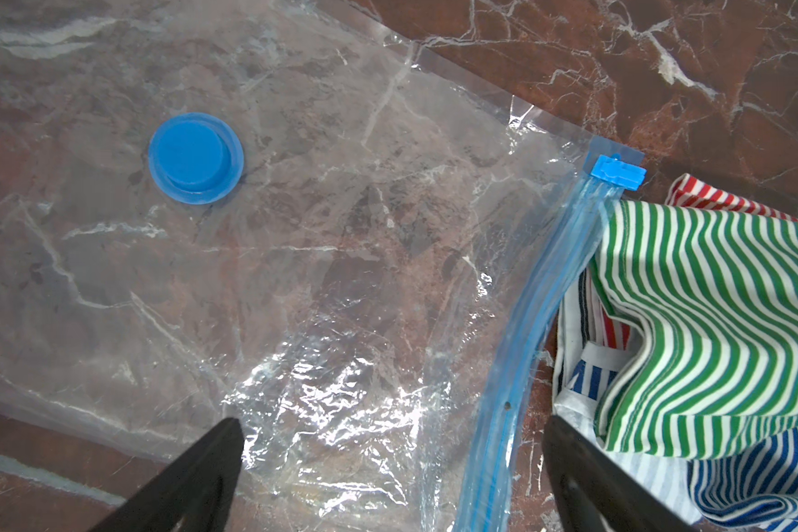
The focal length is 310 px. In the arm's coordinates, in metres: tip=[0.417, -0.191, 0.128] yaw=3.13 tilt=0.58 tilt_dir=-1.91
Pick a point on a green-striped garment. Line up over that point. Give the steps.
Green-striped garment: pixel (714, 280)
Where the gripper would land: (356, 353)
Error right in the picture: about 0.223 m
Error up in the picture: about 0.044 m
Picture right, in the arm's axes = (cos(yaw), sin(yaw)) = (cos(3.13), sin(3.13)) = (-1.000, 0.012)
Picture up, in the arm's axes = (-sin(yaw), cos(yaw)) = (-0.012, -1.000)
Move = error right * picture right + error up * picture up = 0.223 * (-1.000, 0.012) + 0.044 * (-0.012, -1.000) = (-0.224, -0.041) m
New position = tip + move = (0.417, -0.191) + (-0.224, -0.041) = (0.193, -0.232) m
Length of the move = sqrt((-0.224)^2 + (-0.041)^2) = 0.228 m
Lined up before the move (within 0.02 m)? 0.228 >= 0.02, so no
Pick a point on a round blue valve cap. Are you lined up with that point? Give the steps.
Round blue valve cap: pixel (196, 149)
Where the gripper would land: (356, 353)
Error right in the picture: about -0.095 m
Error up in the picture: about 0.117 m
Picture right, in the arm's axes = (cos(yaw), sin(yaw)) = (cos(3.13), sin(3.13)) = (-1.000, 0.012)
Picture up, in the arm's axes = (-sin(yaw), cos(yaw)) = (-0.012, -1.000)
Move = error right * picture right + error up * picture up = -0.095 * (-1.000, 0.012) + 0.117 * (-0.012, -1.000) = (0.094, -0.118) m
New position = tip + move = (0.417, -0.191) + (0.094, -0.118) = (0.511, -0.309) m
Length of the move = sqrt(0.094^2 + (-0.118)^2) = 0.151 m
Lined up (within 0.02 m)? 0.151 >= 0.02, so no
